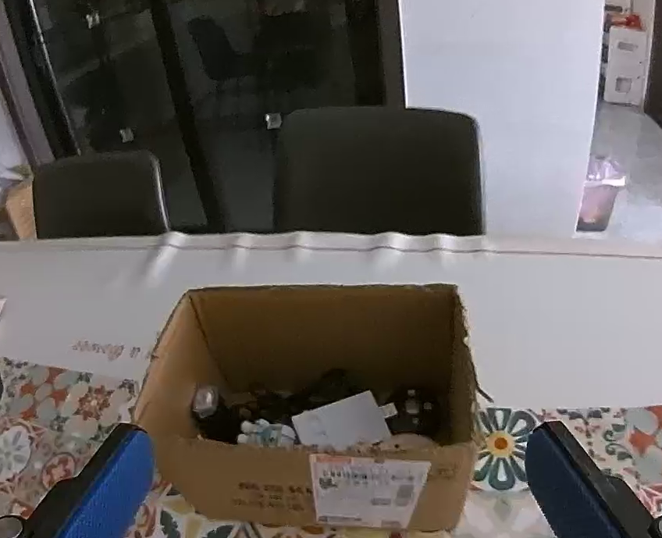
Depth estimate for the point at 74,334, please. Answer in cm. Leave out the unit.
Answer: 61.7
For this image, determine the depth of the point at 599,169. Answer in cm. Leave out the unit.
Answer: 175.8
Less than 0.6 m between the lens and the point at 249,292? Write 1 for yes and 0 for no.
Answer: 1
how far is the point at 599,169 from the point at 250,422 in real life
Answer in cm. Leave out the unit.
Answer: 186.7
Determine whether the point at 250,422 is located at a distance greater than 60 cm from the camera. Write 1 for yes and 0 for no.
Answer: 0
